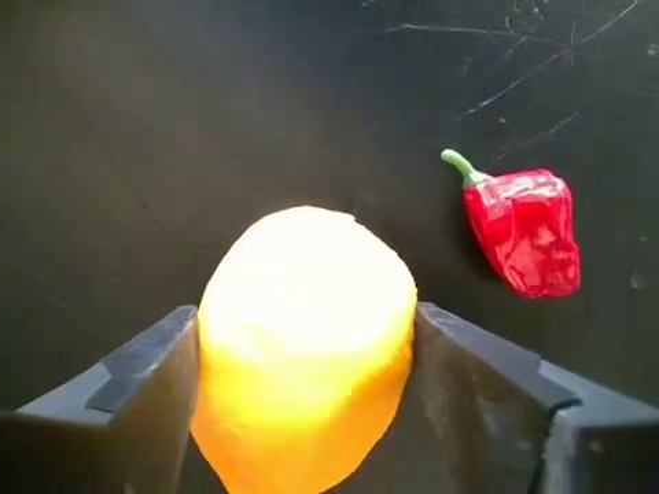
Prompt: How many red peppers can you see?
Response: One red pepper

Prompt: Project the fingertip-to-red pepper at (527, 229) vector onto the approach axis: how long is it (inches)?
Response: ~0.3 inches.

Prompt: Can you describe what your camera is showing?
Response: A brightly lit yellow-orange object, rounded like a fruit, sits between two gripper fingers on a scratched dark surface, with a small red pepper with a green stem to the right.

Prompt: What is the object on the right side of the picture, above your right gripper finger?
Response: A red pepper with a green stem

